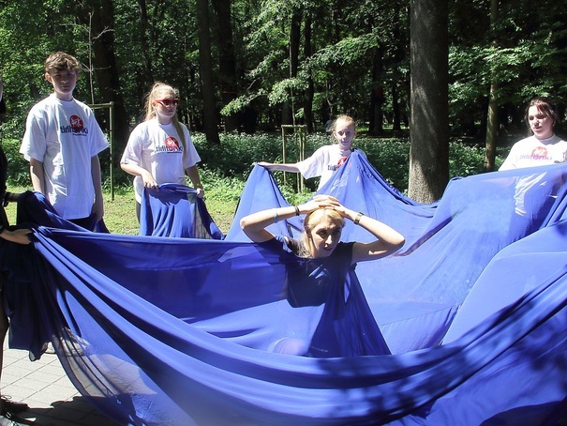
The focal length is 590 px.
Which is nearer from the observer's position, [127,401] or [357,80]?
[127,401]

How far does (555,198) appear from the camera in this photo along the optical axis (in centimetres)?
414

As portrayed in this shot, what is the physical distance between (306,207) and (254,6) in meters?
25.6

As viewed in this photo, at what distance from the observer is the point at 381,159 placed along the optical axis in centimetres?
1354

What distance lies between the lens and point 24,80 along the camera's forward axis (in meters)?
14.4

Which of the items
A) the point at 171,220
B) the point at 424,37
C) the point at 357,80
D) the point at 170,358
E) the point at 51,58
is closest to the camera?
the point at 170,358

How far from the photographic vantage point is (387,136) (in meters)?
30.7

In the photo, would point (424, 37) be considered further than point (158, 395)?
Yes

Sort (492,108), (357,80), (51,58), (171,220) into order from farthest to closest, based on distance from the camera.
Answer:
1. (357,80)
2. (492,108)
3. (171,220)
4. (51,58)

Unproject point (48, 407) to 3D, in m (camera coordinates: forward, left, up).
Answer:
(3.44, 1.38, -1.14)

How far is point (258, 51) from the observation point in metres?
21.0

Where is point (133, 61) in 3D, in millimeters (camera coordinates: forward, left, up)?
(20564, 5236, 5284)

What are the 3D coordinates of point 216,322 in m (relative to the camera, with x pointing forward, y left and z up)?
(3.22, 0.36, -0.60)

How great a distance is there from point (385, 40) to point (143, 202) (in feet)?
54.2

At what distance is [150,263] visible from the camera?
3.09 meters

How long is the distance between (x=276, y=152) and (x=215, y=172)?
1.75 metres

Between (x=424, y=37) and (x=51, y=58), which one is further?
(x=424, y=37)

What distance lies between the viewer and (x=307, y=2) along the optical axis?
1563cm

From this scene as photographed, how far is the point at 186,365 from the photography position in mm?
2661

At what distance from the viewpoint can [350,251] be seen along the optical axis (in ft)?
9.98

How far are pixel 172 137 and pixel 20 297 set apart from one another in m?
1.97

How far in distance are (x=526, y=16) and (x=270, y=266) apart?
1071cm

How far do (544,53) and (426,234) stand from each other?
7023 millimetres
